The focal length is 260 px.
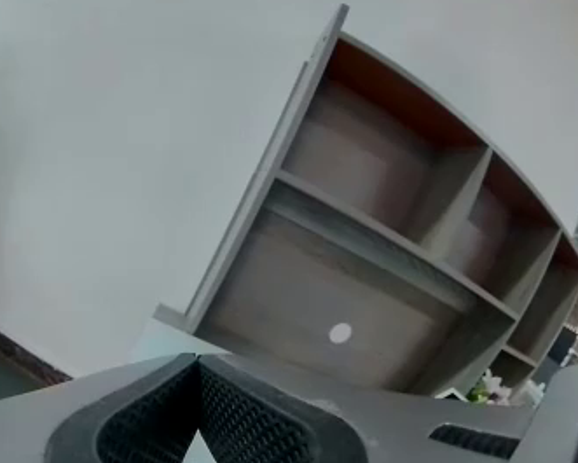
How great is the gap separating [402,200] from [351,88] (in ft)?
0.76

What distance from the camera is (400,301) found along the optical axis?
59.4cm

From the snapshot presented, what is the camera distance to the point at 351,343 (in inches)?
23.41

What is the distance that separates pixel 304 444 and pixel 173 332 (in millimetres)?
361

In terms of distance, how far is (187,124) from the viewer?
1.388ft

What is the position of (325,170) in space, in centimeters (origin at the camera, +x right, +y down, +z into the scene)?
(6.9, -11.0, 49.5)

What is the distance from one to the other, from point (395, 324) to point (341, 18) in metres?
0.59

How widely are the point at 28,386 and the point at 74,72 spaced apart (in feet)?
2.68

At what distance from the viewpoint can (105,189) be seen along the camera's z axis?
41.0 centimetres

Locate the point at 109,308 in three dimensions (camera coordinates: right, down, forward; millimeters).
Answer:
(-370, 173, 460)

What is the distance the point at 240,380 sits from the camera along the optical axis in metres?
0.09

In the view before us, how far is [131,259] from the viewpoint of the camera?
0.45 m

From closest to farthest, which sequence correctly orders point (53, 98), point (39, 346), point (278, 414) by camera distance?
point (278, 414), point (53, 98), point (39, 346)

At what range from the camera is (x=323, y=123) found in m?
0.48

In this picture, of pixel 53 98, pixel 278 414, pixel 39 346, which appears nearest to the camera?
pixel 278 414

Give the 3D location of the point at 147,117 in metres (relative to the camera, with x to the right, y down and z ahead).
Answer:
(-0.241, -0.210, 0.403)

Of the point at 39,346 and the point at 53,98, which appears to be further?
the point at 39,346

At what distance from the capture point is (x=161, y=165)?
1.401 ft

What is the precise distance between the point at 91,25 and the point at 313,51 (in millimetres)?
428

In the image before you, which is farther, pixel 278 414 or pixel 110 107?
pixel 110 107

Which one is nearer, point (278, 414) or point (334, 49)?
point (278, 414)

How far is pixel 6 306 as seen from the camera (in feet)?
1.29

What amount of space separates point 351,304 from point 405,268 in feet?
0.44
